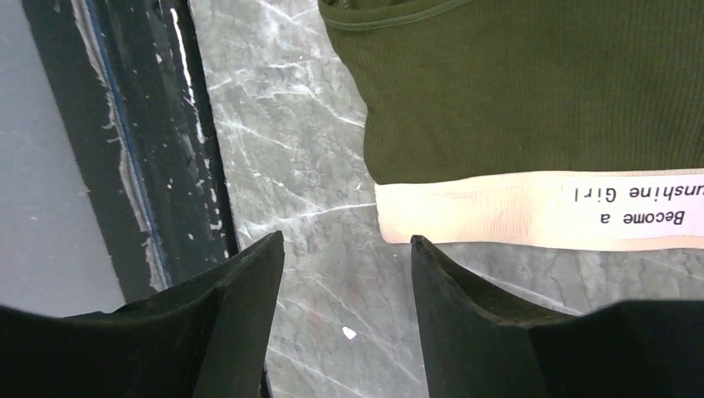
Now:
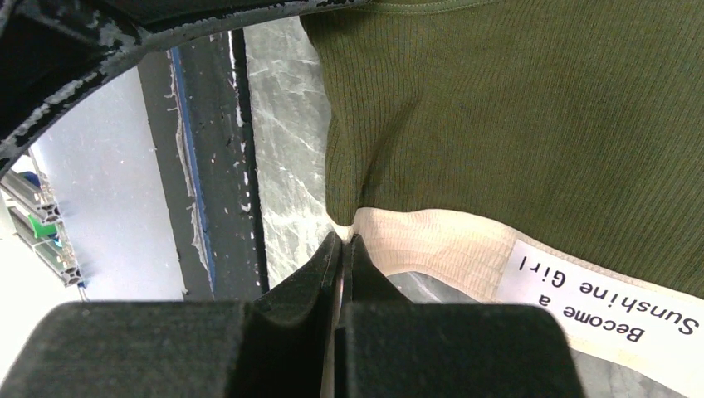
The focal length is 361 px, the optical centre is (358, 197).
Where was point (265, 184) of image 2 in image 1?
[237, 195]
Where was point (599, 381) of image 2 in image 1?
[572, 276]
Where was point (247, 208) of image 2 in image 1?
[218, 226]
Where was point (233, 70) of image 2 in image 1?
[189, 87]
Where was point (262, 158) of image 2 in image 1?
[232, 170]
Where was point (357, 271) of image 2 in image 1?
on the gripper
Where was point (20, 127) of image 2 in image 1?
moved
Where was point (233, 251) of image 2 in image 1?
hidden
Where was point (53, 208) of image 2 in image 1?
out of view
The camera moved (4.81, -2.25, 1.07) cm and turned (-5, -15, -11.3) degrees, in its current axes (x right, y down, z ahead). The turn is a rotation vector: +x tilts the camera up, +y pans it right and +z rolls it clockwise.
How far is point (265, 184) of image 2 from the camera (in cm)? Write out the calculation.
Same point in image 1: (237, 195)
Lens distortion: small
Corrected for the turn = (237, 195) rotated by (5, 15, 11.3) degrees = (340, 151)
Shift in x = 340 − 265 = 75 px
Pixels from centre = 340 − 358 = -18 px
Depth = (focal length × move right − pixels from centre × move ahead) ÷ shift = (361 × 4.81 − (-18) × 1.07) ÷ 75 = (1736.41 − (-19.26)) ÷ 75 = 1755.67 ÷ 75 = 23.4 cm
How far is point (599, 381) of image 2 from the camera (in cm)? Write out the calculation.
Same point in image 1: (572, 276)
Lens distortion: small
Corrected for the turn = (572, 276) rotated by (5, 15, 11.3) degrees = (696, 315)
Shift in x = 696 − 599 = 97 px
Pixels from centre = 696 − 358 = 338 px
Depth = (focal length × move right − pixels from centre × move ahead) ÷ shift = (361 × 4.81 − 338 × 1.07) ÷ 97 = (1736.41 − 361.66) ÷ 97 = 1374.75 ÷ 97 = 14.2 cm
